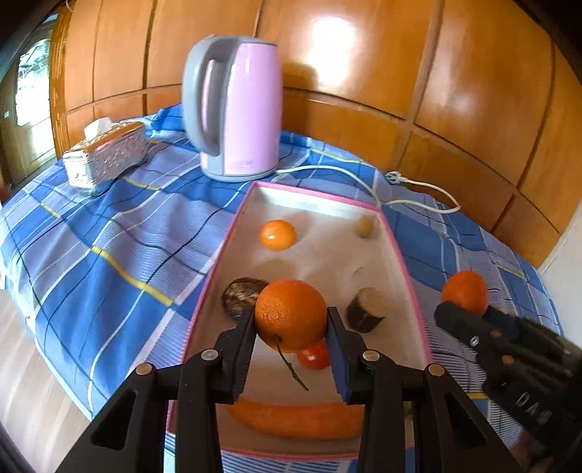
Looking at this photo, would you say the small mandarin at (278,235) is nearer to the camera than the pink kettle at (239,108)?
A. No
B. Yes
B
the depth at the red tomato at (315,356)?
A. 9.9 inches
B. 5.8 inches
B
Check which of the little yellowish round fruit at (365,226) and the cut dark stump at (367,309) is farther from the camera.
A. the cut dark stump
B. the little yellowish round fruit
B
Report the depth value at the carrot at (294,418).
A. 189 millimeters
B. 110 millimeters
B
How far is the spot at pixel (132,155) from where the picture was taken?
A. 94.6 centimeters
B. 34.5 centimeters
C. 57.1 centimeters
B
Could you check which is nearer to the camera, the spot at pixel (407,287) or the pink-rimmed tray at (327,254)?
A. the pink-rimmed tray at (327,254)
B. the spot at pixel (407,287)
B
